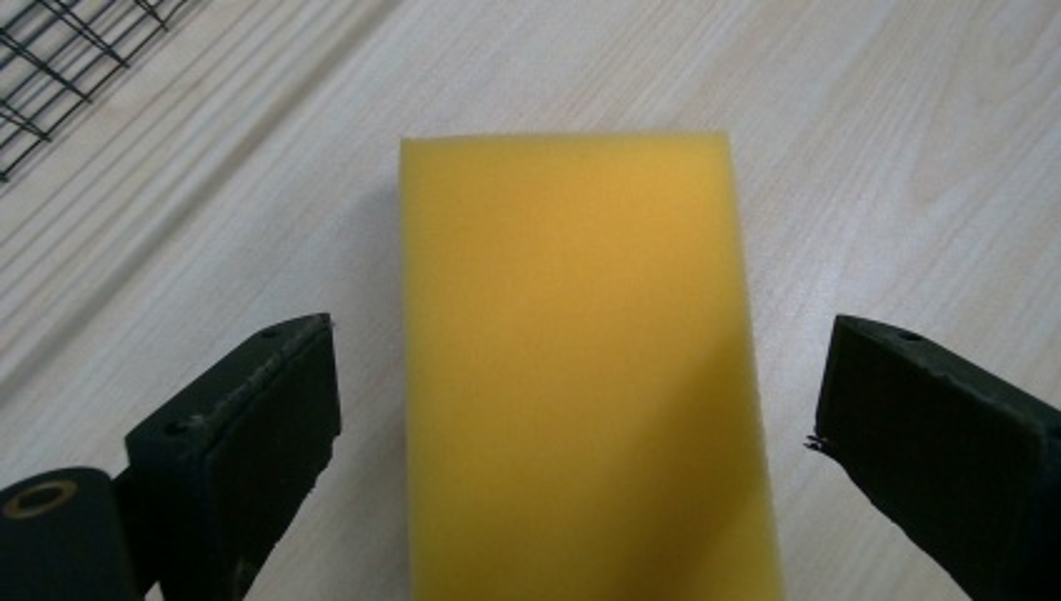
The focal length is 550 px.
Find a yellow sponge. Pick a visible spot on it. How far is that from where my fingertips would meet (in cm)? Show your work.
Where the fingertips would meet: pixel (576, 336), depth ~ 11.4 cm
Yellow sponge: pixel (591, 492), depth ~ 10.3 cm
Forward = object depth - fingertip depth = 10.3 - 11.4 = -1.1 cm
Right of the fingertips ~ 0.2 cm
Down from the fingertips ~ 2.9 cm
Straight-line distance = sqrt(forward**2 + right**2 + down**2) = sqrt((-1.1)**2 + 0.2**2 + 2.9**2) = 3.1 cm
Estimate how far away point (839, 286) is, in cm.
14.4
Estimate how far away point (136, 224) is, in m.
0.13
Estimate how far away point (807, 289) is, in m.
0.14
